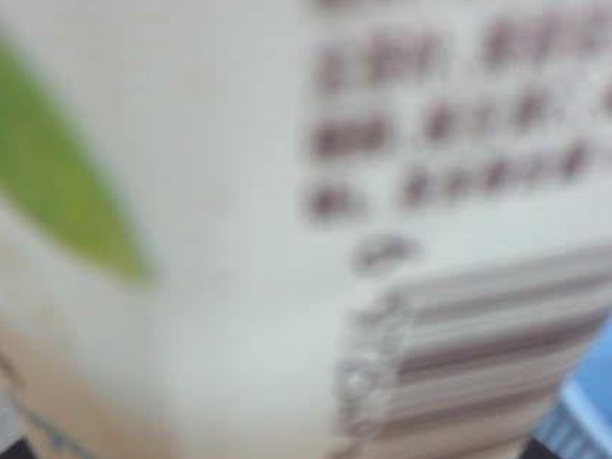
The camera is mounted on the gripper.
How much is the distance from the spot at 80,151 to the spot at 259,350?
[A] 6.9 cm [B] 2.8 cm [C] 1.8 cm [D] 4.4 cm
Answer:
[C] 1.8 cm
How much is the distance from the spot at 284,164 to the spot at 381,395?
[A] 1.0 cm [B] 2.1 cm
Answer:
[B] 2.1 cm
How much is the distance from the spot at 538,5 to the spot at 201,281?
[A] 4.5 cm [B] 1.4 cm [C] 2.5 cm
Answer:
[C] 2.5 cm
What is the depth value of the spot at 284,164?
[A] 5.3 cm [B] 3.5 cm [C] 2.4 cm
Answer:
[B] 3.5 cm
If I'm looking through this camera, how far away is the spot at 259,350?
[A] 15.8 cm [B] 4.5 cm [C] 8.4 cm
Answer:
[B] 4.5 cm
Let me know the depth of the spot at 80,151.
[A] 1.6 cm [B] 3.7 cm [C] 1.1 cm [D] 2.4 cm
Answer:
[B] 3.7 cm
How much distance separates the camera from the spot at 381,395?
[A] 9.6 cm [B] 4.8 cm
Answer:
[B] 4.8 cm
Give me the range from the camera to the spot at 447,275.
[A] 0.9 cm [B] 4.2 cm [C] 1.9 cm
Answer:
[B] 4.2 cm
